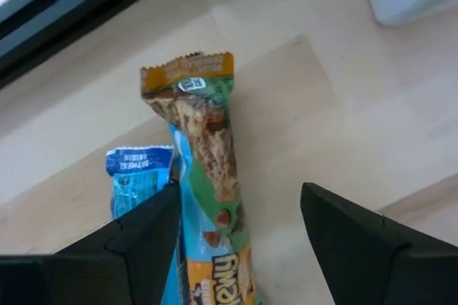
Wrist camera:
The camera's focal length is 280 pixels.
* **the blue bar at <139, 179> ahead of fingertips along the gripper's pointing direction:** 0.5 inches
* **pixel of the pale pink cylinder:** no pale pink cylinder in this image
